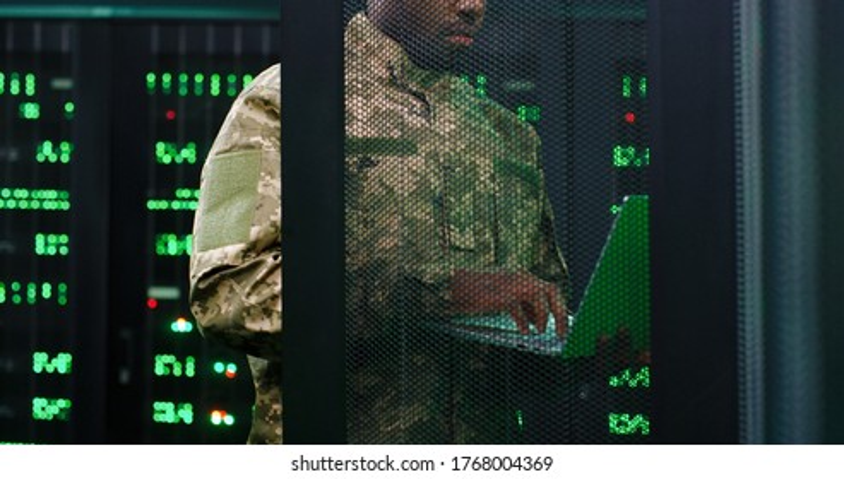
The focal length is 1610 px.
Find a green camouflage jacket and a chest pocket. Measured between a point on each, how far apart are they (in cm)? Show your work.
Green camouflage jacket: pixel (392, 218), depth: about 222.0 cm
Chest pocket: pixel (379, 197), depth: about 221.9 cm
Gap across the image: about 3.4 cm
Depth gap = 222.0 - 221.9 = 0.1 cm
Straight-line distance = sqrt(gap across the image^2 + depth gap^2) = sqrt(3.4^2 + 0.1^2) = 3.4 cm
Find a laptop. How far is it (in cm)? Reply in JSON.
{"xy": [596, 303], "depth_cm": 213.9}
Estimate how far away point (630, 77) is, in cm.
213.8
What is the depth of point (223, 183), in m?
2.60
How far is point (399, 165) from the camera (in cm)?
221.3
